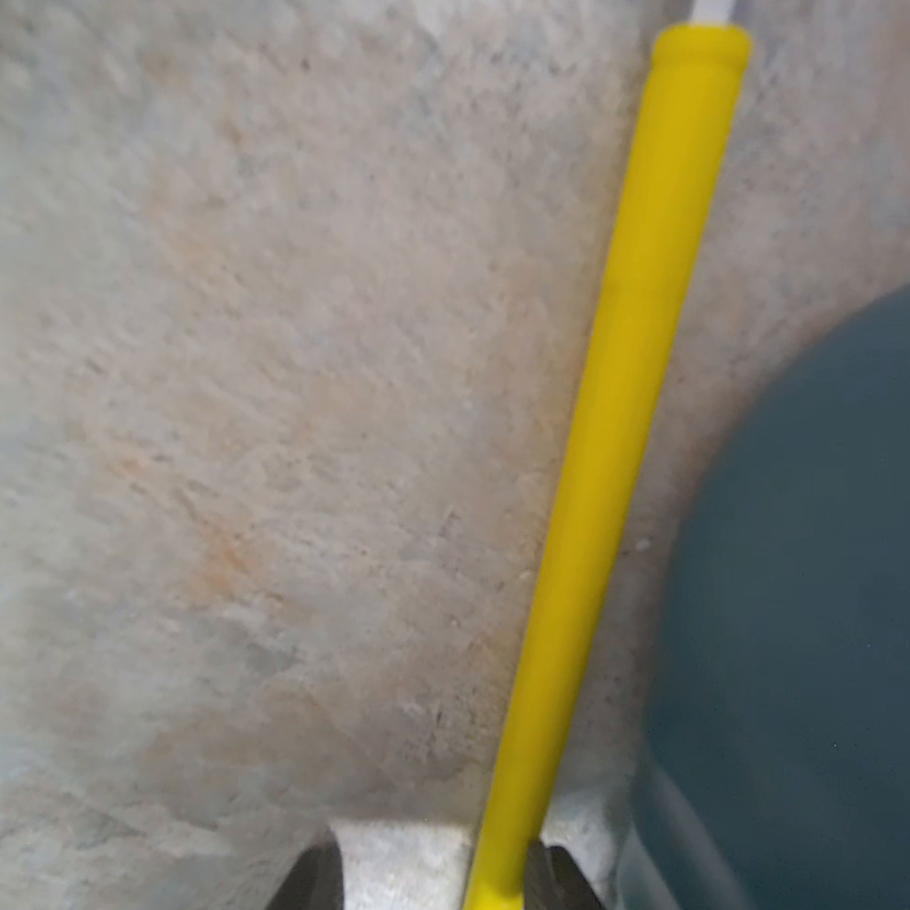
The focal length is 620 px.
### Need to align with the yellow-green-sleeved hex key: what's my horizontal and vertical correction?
right 2.3 centimeters, up 9.5 centimeters

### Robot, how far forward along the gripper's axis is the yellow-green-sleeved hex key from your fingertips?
0.6 centimeters

